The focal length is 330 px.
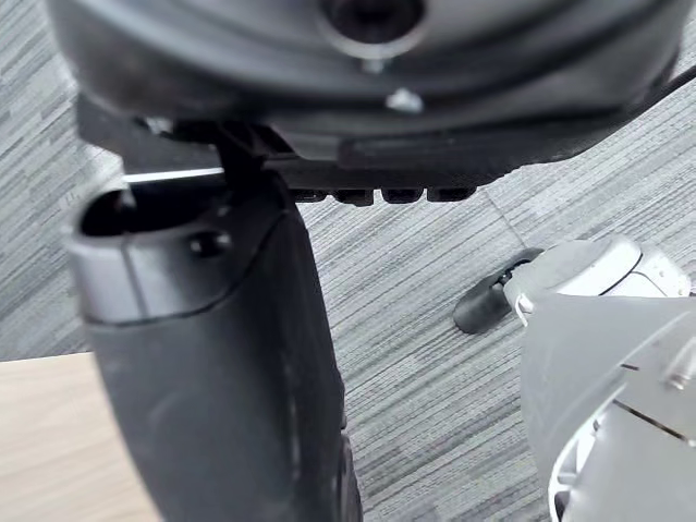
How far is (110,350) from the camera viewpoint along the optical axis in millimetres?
42

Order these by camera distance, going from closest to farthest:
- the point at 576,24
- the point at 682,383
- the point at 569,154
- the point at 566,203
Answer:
the point at 576,24, the point at 569,154, the point at 682,383, the point at 566,203

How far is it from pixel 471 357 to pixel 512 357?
0.069 m

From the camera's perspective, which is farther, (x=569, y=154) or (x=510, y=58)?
(x=569, y=154)

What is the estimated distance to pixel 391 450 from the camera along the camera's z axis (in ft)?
2.018

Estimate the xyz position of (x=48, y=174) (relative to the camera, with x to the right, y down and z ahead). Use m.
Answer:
(-0.847, -0.243, 0.947)

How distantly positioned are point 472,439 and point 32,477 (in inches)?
23.48

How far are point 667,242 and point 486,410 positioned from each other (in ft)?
1.326

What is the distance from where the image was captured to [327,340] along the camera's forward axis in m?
0.068

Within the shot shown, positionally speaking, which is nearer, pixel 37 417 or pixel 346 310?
pixel 37 417

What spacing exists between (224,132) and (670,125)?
76.7 cm

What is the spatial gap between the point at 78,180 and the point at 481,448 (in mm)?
1162

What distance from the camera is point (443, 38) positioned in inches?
1.60

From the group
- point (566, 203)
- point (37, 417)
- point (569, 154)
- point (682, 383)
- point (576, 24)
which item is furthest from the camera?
point (566, 203)

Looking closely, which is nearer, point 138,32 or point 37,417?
point 138,32

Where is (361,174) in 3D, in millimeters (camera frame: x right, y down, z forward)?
(3, -18, 71)

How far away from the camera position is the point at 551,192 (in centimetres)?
57.9

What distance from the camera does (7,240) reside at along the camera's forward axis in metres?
0.966

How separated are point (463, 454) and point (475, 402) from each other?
0.095 metres

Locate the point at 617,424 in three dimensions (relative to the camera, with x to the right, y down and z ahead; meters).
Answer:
(0.115, 0.070, 0.137)

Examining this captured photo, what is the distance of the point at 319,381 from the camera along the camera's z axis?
6.1 cm

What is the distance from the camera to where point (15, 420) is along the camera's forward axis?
1.053ft

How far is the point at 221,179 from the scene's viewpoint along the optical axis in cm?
5.0
